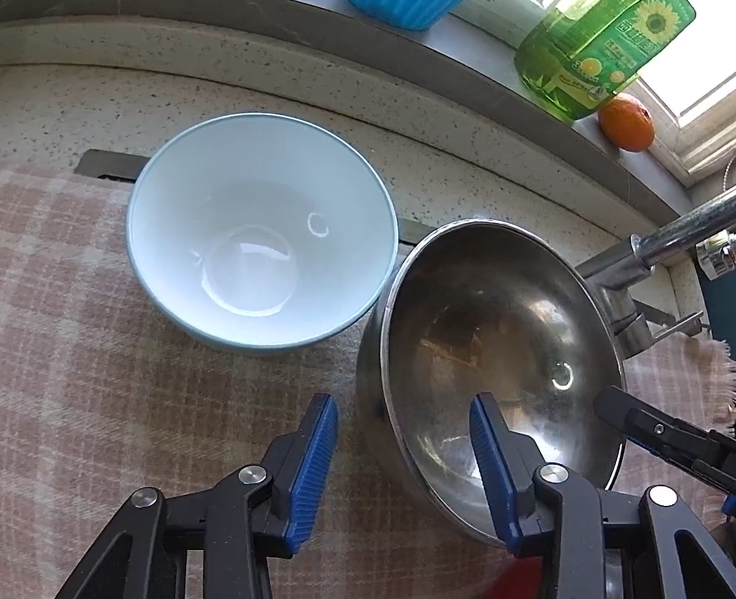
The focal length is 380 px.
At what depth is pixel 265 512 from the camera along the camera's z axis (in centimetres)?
7.0

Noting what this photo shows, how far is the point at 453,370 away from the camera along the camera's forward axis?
0.173 m

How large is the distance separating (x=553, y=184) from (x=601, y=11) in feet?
0.642

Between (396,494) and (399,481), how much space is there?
0.209 feet

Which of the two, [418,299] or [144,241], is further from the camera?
[418,299]

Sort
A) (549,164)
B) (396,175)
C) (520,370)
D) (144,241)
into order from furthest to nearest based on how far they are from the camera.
(549,164) > (396,175) > (520,370) > (144,241)

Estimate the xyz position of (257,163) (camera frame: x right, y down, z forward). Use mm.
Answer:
(-52, -62, 161)

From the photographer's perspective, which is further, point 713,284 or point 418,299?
point 713,284

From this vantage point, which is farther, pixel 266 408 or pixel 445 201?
pixel 445 201

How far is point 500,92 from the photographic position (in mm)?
275

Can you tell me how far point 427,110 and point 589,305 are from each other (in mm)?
210

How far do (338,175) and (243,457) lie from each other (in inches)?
5.28

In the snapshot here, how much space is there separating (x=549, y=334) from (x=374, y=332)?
118 mm

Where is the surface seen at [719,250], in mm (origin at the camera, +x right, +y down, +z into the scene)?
(375, -55, 269)

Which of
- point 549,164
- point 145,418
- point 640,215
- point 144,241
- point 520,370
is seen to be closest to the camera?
point 144,241

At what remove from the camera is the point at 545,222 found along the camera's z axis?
1.170 feet

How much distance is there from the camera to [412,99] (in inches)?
11.01

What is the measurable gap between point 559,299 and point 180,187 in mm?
196

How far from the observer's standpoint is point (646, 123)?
0.291 meters

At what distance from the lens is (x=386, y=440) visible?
113 millimetres

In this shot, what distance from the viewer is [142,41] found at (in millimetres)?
209

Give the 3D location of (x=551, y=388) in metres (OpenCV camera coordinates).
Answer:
(0.099, 0.048, 0.183)

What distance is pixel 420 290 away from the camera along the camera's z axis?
16.7cm
